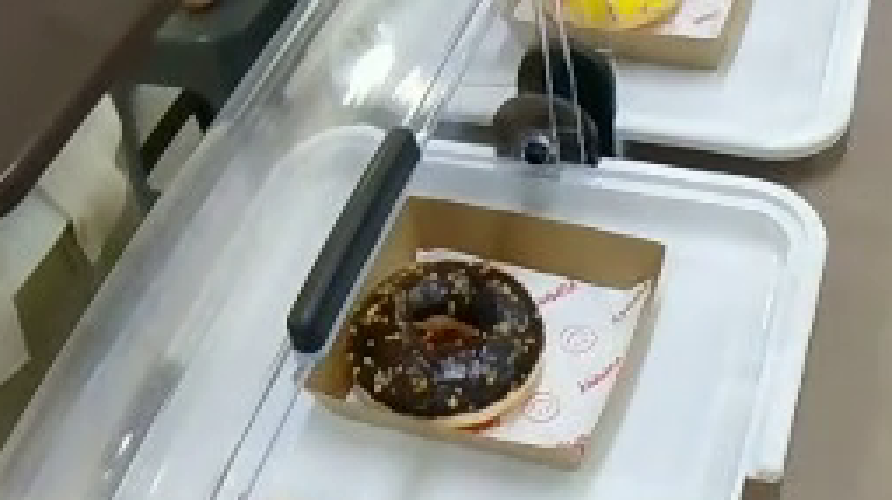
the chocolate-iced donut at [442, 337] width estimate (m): 0.09
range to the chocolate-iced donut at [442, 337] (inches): 22
